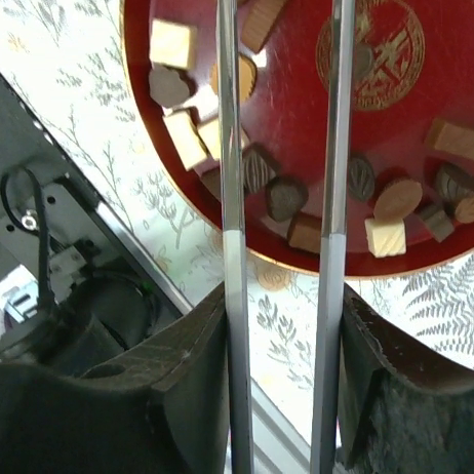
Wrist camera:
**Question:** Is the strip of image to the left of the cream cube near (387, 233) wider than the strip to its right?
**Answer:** yes

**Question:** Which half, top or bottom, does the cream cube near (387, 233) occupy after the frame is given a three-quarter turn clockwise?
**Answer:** top

